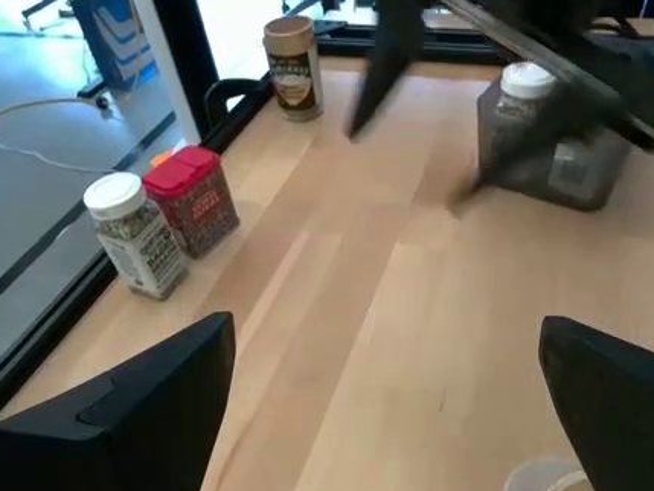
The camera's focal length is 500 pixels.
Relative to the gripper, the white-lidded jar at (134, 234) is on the left.
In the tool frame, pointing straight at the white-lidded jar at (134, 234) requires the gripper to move down.
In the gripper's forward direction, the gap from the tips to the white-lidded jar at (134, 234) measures 273 mm.
